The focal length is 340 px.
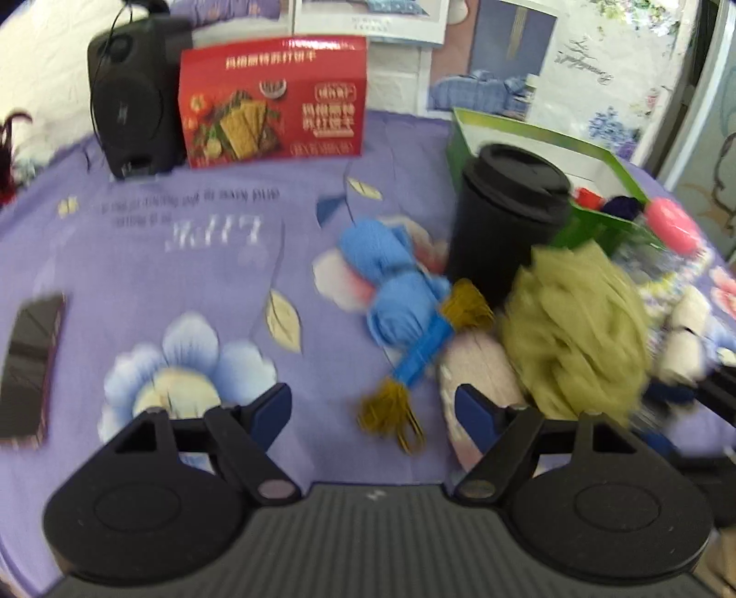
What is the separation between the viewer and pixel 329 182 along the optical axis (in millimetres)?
363

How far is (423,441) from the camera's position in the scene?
199 mm

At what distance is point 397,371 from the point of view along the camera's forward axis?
0.693ft

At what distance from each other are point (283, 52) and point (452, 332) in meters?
0.357

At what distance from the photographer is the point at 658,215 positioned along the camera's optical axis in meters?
0.232

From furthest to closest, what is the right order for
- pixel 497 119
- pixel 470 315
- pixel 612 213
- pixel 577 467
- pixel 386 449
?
pixel 497 119
pixel 612 213
pixel 470 315
pixel 386 449
pixel 577 467

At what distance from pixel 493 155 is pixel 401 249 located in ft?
0.326

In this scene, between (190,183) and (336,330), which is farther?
(190,183)

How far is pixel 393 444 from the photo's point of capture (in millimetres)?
197

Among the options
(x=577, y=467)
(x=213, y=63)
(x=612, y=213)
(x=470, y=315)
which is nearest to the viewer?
(x=577, y=467)

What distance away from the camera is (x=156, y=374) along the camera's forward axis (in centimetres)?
20.1

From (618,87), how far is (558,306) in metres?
0.576

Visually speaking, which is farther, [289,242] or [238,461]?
[289,242]

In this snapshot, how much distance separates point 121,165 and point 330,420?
1.443 ft

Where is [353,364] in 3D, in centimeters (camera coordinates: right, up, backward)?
(-1.8, -4.0, -23.0)

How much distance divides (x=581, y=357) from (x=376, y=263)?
0.161 m

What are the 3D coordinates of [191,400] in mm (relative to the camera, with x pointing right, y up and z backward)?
(-124, -62, -195)

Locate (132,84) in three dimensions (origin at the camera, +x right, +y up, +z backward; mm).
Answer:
(-293, 262, -260)

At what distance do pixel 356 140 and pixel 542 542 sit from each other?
0.438 m

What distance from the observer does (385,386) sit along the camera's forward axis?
20.5 cm

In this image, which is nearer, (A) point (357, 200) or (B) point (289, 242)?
(B) point (289, 242)

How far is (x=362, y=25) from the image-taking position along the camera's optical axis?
0.351 m

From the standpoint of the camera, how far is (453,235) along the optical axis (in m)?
0.256
